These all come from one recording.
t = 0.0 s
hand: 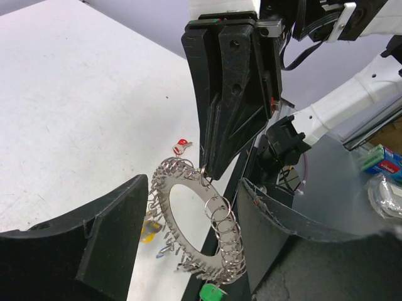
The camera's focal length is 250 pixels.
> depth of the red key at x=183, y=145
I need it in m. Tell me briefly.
Somewhere near 0.574 m.
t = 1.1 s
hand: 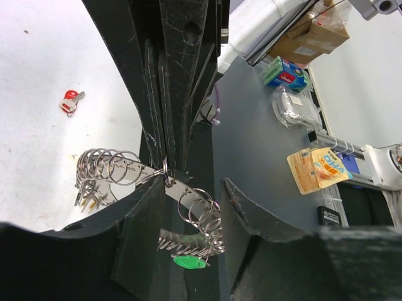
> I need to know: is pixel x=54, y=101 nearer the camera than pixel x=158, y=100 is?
no
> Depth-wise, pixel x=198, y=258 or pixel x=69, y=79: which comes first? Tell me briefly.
Pixel x=198, y=258 is nearer the lens.
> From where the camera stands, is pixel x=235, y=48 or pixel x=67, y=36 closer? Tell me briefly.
That's pixel x=235, y=48.
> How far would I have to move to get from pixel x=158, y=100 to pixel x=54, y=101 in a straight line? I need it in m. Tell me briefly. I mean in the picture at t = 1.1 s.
Best guess: 0.374 m.
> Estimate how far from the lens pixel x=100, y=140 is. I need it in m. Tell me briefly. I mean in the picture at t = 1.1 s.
It's roughly 0.435 m from the lens.
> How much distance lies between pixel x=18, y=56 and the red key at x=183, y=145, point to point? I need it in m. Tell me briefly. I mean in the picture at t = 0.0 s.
Around 0.434 m.
